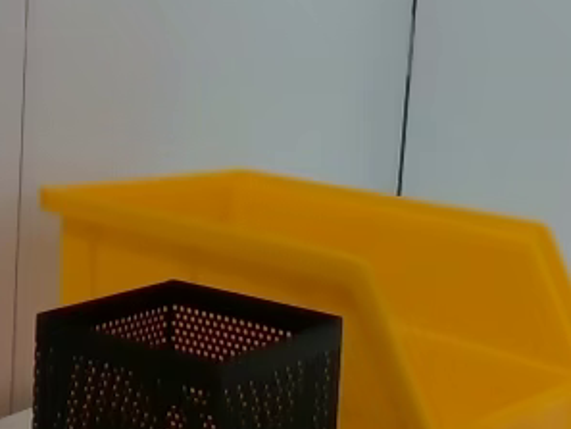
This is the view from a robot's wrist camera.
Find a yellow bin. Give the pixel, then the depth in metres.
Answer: column 375, row 304, 0.42 m
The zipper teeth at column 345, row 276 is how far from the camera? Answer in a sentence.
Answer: I can't tell, because I don't see any zipper teeth.
